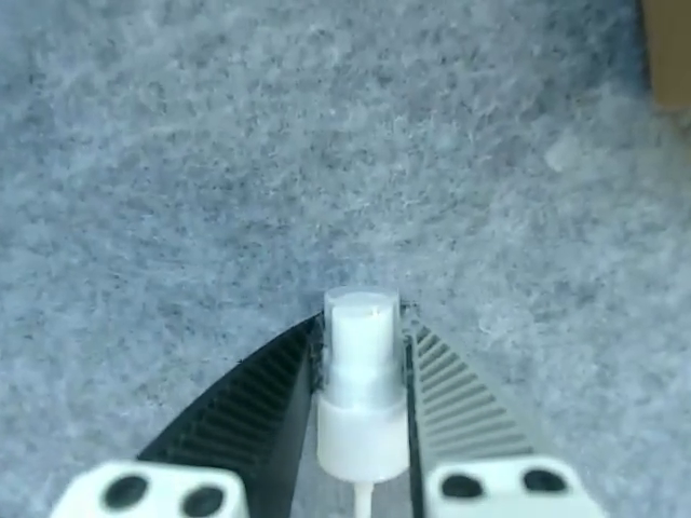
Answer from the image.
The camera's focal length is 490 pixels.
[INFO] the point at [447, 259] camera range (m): 0.12
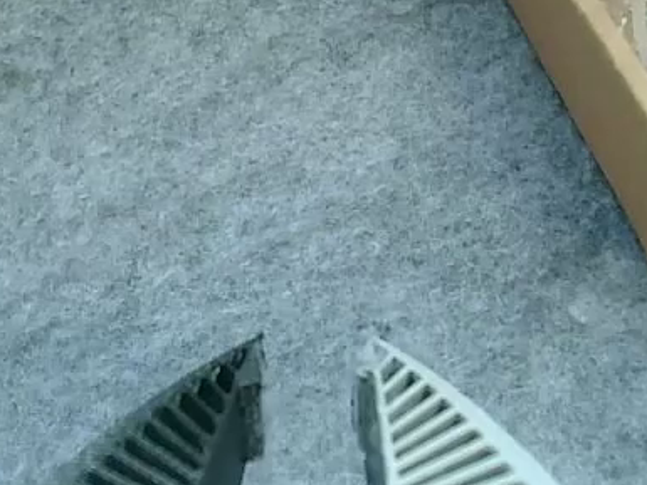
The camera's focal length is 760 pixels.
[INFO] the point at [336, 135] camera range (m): 0.22
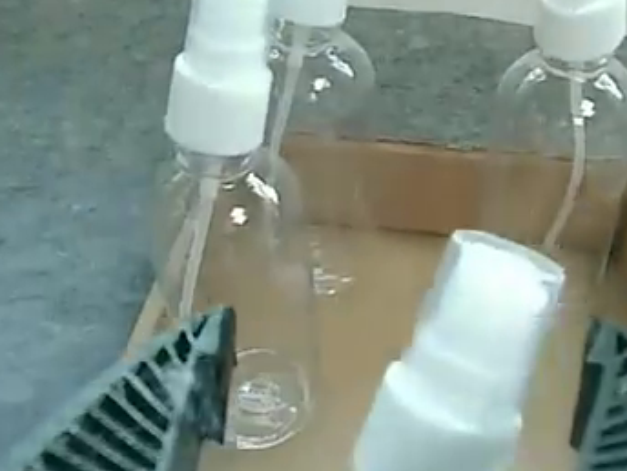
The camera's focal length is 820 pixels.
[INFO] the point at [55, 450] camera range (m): 0.10
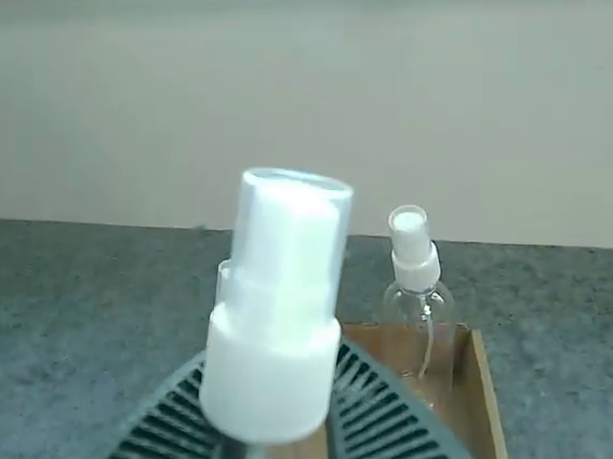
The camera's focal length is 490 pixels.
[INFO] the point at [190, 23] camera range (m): 0.40
